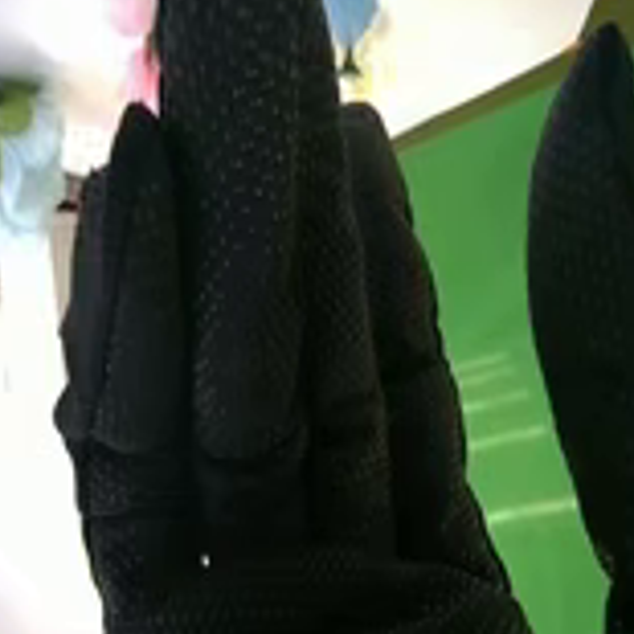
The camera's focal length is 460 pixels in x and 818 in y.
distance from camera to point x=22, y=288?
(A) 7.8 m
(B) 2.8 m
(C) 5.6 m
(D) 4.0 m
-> (B) 2.8 m
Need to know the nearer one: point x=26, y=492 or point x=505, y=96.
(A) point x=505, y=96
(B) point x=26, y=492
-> (A) point x=505, y=96
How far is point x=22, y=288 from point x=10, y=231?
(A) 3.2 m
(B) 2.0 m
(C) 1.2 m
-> (A) 3.2 m
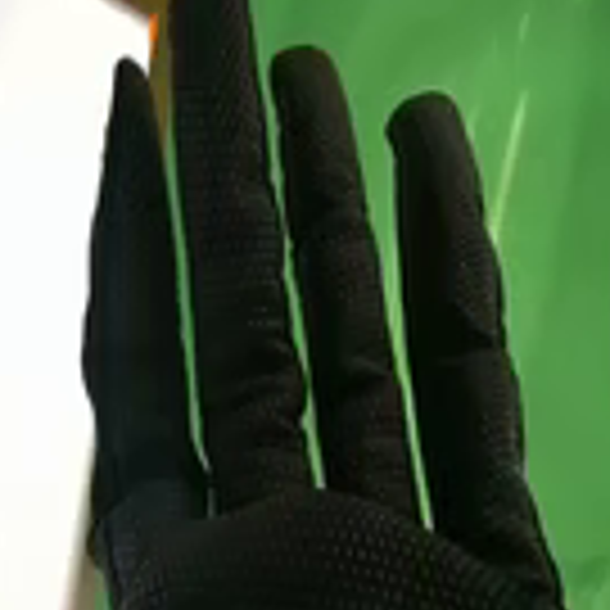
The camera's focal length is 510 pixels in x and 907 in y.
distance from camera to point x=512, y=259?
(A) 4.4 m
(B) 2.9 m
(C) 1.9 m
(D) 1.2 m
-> (D) 1.2 m
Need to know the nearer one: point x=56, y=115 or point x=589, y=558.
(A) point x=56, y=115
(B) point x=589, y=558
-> (A) point x=56, y=115
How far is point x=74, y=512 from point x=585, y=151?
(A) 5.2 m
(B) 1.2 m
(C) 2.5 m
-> (B) 1.2 m
